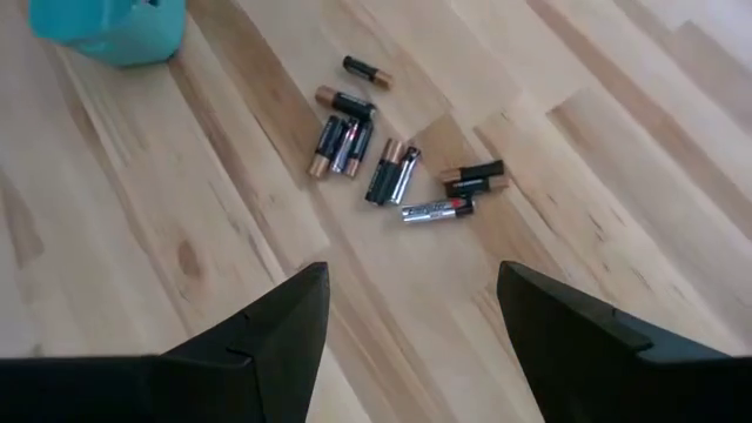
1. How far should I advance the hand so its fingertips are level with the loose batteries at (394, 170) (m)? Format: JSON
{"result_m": 0.175}
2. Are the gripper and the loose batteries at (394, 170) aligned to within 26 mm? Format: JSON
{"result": true}
